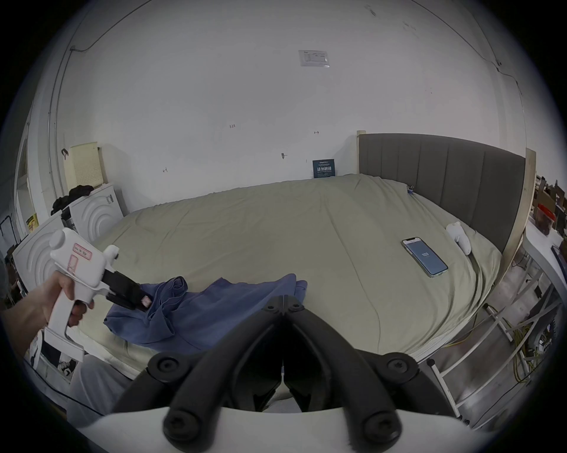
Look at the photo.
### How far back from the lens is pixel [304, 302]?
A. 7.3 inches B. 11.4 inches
B.

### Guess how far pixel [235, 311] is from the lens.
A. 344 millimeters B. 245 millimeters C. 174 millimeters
B.

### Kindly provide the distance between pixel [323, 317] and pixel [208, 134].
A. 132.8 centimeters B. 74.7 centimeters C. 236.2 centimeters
A.

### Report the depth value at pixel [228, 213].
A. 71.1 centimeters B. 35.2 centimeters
A.

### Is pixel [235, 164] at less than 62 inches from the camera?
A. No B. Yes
B.

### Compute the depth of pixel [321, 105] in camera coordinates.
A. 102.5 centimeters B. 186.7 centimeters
A.

